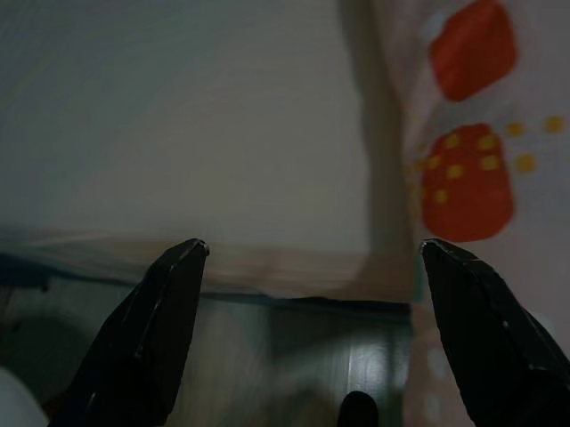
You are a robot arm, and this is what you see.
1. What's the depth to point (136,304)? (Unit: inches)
Seen from the camera, point (136,304) lies at a depth of 2.9 in.
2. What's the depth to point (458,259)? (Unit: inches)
Seen from the camera, point (458,259) lies at a depth of 3.6 in.
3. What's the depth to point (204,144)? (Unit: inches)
Seen from the camera, point (204,144) lies at a depth of 14.5 in.
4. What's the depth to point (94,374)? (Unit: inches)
Seen from the camera, point (94,374) lies at a depth of 2.5 in.
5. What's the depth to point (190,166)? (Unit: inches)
Seen from the camera, point (190,166) lies at a depth of 14.3 in.
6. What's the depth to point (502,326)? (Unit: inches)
Seen from the camera, point (502,326) lies at a depth of 2.8 in.
